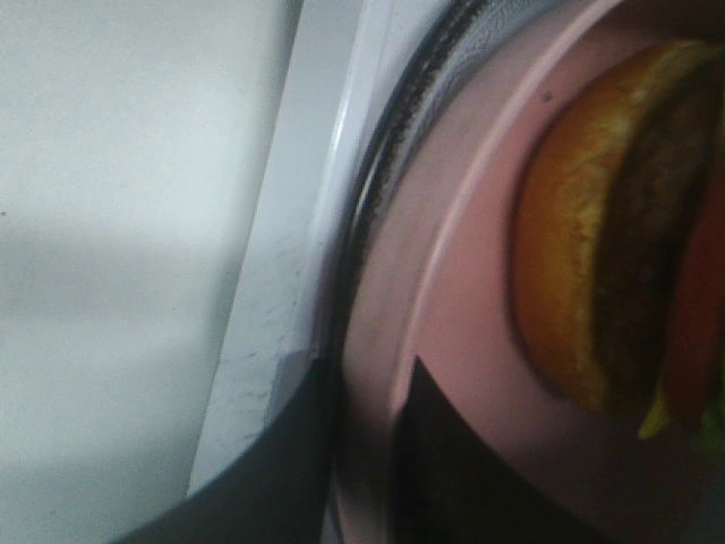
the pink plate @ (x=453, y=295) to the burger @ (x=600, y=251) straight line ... 37 mm
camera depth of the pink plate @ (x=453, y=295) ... 139 mm
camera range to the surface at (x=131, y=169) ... 147 mm
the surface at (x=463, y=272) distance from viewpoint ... 141 mm
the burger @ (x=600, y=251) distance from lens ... 138 mm
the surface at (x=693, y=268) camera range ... 122 mm
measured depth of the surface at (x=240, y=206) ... 165 mm
